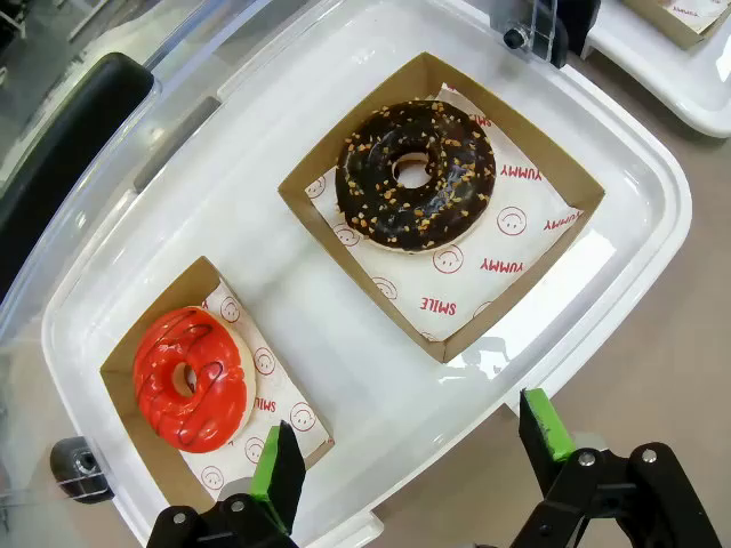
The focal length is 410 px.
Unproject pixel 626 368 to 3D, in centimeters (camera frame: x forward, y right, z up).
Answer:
(21.2, 15.8, -5.4)

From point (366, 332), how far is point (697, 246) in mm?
227

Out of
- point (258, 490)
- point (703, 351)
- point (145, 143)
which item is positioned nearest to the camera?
point (258, 490)

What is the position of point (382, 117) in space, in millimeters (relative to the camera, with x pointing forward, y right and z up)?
(237, 11, 98)

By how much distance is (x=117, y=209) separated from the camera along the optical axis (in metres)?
0.29

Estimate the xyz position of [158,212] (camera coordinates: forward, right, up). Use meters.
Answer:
(0.298, -0.163, 0.053)

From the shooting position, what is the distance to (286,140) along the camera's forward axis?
0.912 ft

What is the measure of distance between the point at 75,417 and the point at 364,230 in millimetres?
275

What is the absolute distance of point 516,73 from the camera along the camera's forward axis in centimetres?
24.7

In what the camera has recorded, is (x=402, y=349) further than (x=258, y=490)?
Yes

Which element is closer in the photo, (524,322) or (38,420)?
(524,322)

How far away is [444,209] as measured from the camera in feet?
0.70

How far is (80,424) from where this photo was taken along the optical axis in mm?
263

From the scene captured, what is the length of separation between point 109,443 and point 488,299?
0.950ft

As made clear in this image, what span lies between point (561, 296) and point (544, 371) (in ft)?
0.16

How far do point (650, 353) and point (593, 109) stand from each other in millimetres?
155

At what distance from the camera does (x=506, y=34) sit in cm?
22.4

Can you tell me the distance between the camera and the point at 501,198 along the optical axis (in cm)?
23.9

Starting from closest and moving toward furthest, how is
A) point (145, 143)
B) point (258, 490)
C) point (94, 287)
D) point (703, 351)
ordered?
point (258, 490) < point (703, 351) < point (145, 143) < point (94, 287)

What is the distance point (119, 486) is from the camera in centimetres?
25.0

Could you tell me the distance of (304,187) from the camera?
257 millimetres

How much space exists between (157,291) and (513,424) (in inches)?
10.38

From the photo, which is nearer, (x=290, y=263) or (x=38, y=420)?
(x=290, y=263)
